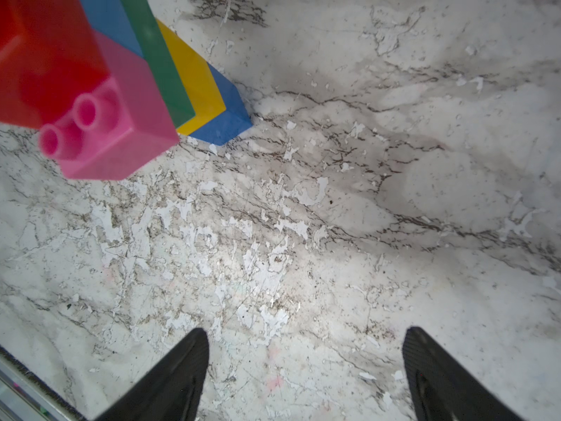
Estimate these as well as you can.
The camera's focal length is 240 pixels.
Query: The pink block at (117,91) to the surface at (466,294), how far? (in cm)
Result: 21 centimeters
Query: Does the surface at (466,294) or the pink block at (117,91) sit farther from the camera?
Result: The surface at (466,294)
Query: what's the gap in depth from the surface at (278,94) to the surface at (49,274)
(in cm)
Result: 7 centimeters
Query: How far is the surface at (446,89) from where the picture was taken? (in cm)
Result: 15 centimeters
